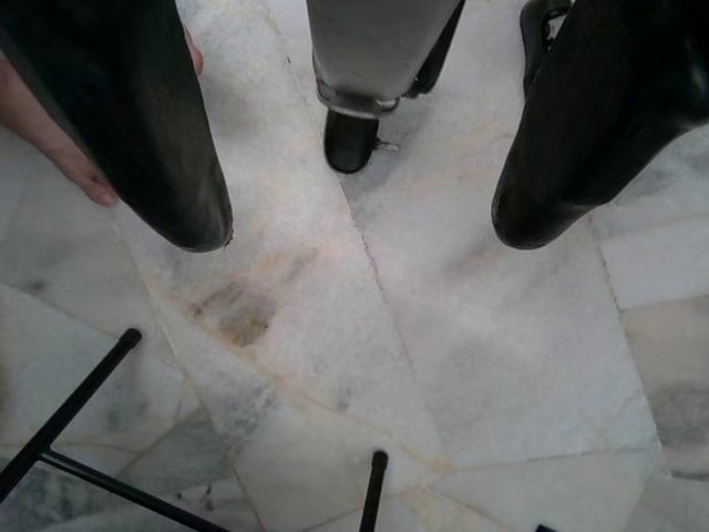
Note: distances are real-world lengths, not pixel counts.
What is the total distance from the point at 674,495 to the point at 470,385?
38.0 cm

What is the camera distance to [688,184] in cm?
63.2

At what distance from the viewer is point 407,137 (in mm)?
606

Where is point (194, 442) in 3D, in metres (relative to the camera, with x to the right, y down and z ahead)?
(-0.243, 0.256, 0.657)

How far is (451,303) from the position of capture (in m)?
0.64

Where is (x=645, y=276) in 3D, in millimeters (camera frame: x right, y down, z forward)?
(429, 5, 644)

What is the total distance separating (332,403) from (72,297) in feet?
1.35

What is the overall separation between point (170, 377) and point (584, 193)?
670 millimetres

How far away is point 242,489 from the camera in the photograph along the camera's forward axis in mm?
670

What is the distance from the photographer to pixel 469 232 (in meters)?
0.63

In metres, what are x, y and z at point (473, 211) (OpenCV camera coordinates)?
(0.168, -0.088, 0.625)

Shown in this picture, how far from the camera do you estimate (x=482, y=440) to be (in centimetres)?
67.1

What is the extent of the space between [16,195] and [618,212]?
2.817 ft

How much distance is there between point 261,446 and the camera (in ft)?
2.17

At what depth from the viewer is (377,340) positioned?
2.109ft

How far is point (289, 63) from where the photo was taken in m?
0.59

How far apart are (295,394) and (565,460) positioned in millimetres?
431

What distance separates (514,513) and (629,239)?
1.497ft
